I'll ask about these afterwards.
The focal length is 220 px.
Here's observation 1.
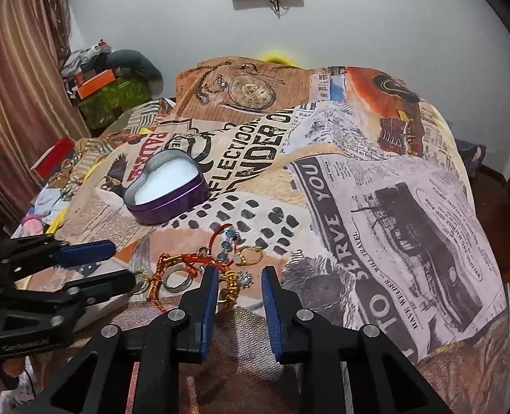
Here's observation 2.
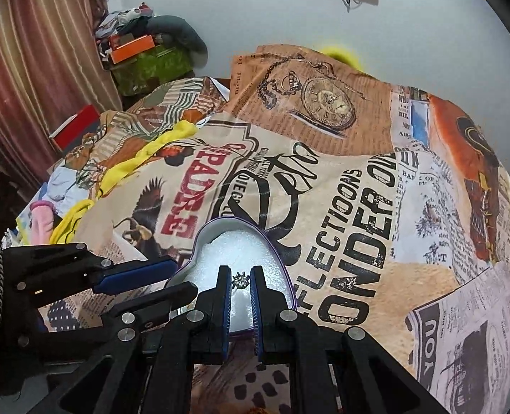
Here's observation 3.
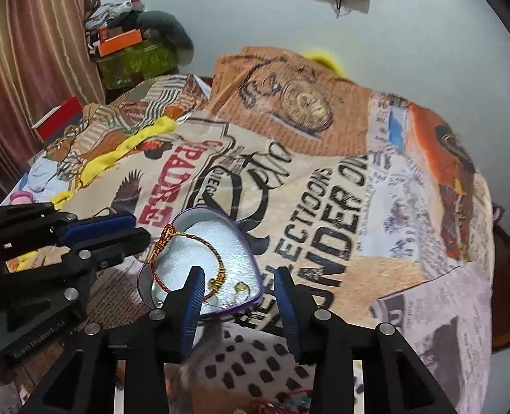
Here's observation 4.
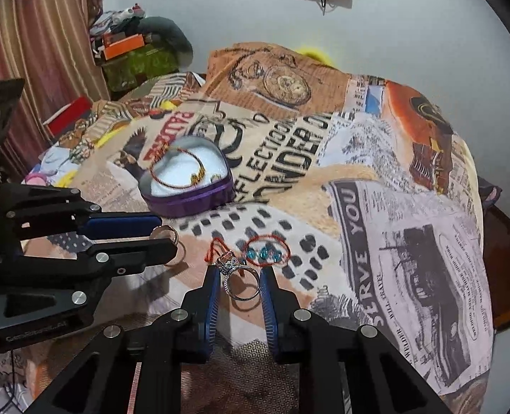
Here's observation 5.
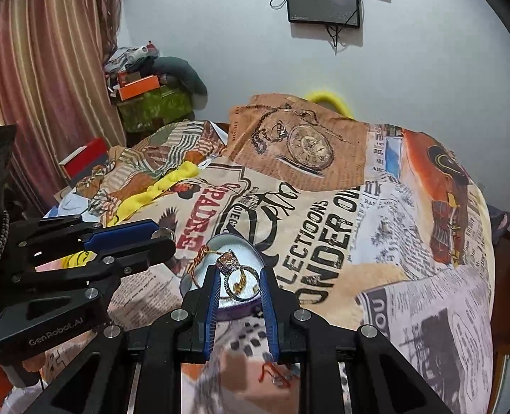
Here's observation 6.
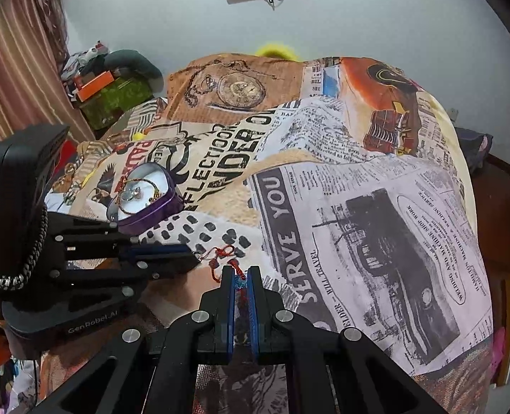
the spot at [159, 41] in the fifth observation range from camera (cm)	132.4
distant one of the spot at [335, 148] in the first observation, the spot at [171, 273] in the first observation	spot at [335, 148] in the first observation
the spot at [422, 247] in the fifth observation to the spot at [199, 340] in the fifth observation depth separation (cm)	20.2
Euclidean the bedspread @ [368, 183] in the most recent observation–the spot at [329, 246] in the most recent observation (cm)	9.6
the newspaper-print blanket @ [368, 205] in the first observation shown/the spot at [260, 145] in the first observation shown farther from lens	spot at [260, 145] in the first observation shown
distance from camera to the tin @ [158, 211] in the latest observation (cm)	23.4
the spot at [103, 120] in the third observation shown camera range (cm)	65.7
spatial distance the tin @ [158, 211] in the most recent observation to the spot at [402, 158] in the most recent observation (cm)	32.4
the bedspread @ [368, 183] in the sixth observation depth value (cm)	22.0
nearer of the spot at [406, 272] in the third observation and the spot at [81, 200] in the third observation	spot at [406, 272] in the third observation
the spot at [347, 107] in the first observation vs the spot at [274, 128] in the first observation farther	spot at [347, 107] in the first observation
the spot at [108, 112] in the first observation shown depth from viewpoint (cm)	121.7
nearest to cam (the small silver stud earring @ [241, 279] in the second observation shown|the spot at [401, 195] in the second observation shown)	small silver stud earring @ [241, 279] in the second observation shown
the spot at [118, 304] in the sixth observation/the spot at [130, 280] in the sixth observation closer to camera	spot at [118, 304] in the sixth observation
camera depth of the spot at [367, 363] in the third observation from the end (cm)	5.0
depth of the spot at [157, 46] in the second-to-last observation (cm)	136.3
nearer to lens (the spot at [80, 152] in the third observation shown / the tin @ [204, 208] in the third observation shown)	tin @ [204, 208] in the third observation shown
